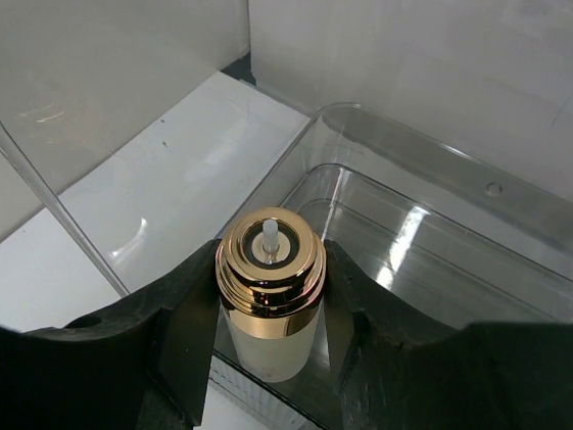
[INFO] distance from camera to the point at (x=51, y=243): 15.0 inches.
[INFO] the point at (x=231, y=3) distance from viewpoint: 18.2 inches.
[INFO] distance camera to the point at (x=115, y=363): 2.1 inches.
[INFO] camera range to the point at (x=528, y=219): 9.9 inches.
